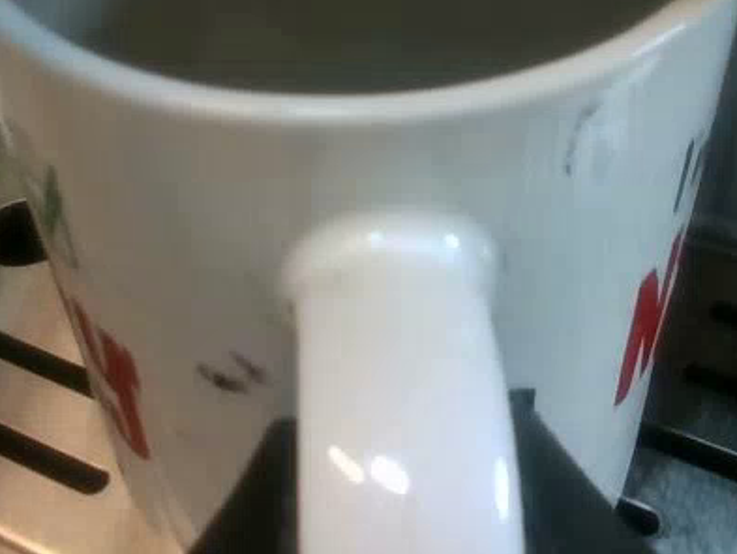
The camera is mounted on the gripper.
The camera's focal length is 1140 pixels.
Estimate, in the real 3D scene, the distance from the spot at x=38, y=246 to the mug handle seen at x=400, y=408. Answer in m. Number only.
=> 0.158
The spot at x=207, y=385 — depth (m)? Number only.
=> 0.128
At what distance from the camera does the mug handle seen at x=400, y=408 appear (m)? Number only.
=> 0.091
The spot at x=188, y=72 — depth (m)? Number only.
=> 0.172
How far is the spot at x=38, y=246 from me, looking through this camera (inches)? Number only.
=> 9.2
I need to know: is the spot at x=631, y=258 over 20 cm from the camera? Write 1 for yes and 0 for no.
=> 0
